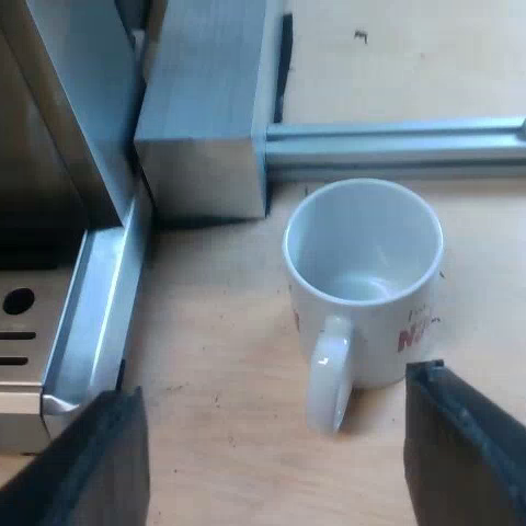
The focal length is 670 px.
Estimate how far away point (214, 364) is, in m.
0.417
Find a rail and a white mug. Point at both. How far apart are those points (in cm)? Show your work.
Rail: at (421, 143), depth ≈ 45.9 cm
White mug: at (366, 274), depth ≈ 40.6 cm
Difference across the image ≈ 10.1 cm
Depth difference = 45.9 − 40.6 = 5.3 cm
Distance = √(difference across the image² + depth difference²) = √(10.1² + 5.3²) = 11.4 cm
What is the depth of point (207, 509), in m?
0.367
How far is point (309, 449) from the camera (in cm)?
37.8
